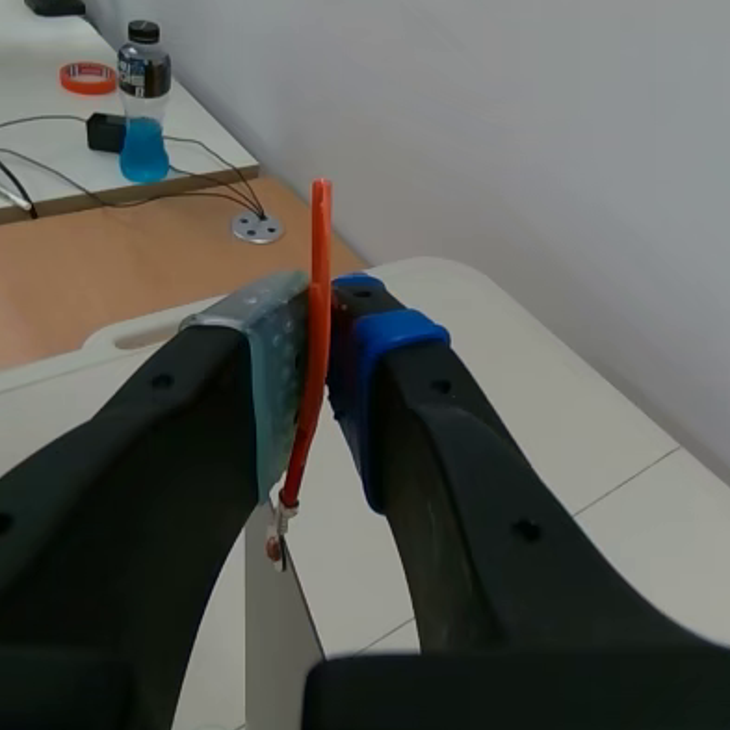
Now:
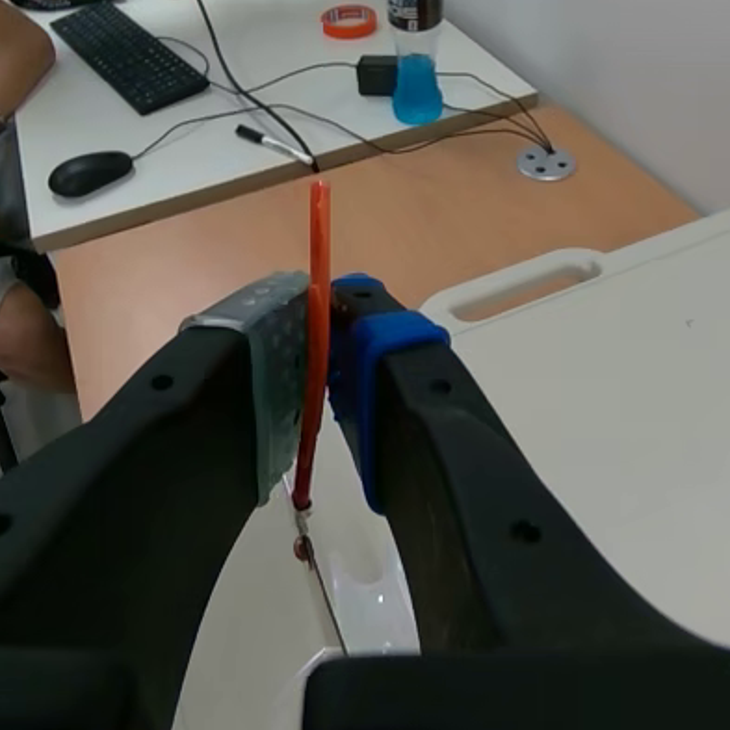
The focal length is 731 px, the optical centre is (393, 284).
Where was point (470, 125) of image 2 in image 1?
[191, 187]
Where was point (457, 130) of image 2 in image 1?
[178, 191]
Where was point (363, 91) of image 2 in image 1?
[92, 146]
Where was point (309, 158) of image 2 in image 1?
[27, 204]
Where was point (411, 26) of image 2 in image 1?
[138, 93]
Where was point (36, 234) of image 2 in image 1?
out of view
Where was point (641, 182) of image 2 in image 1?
[337, 250]
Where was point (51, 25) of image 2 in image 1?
out of view
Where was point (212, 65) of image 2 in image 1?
out of view
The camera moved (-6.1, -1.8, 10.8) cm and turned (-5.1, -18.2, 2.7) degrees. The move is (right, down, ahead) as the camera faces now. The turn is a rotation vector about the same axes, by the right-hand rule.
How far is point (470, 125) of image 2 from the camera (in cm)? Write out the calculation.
Same point in image 1: (191, 187)
Lens distortion: small
Without the rotation = (191, 187) rotated by (5.1, 18.2, -2.7) degrees = (421, 128)
Parallax in x = 421 - 470 = -49 px
Pixels from centre = 421 - 393 = 28 px
Depth = (focal length * move right - pixels from centre * move ahead) / parallax = (731 * (-6.1) - 28 * 10.8) / (-49) = (-4459.1 - 302.4) / (-49) = -4761.5 / (-49) = 97.2 cm
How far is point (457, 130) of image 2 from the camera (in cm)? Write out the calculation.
Same point in image 1: (178, 191)
Lens distortion: small
Without the rotation = (178, 191) rotated by (5.1, 18.2, -2.7) degrees = (409, 133)
Parallax in x = 409 - 457 = -48 px
Pixels from centre = 409 - 393 = 16 px
Depth = (focal length * move right - pixels from centre * move ahead) / parallax = (731 * (-6.1) - 16 * 10.8) / (-48) = (-4459.1 - 172.8) / (-48) = -4631.9 / (-48) = 96.5 cm
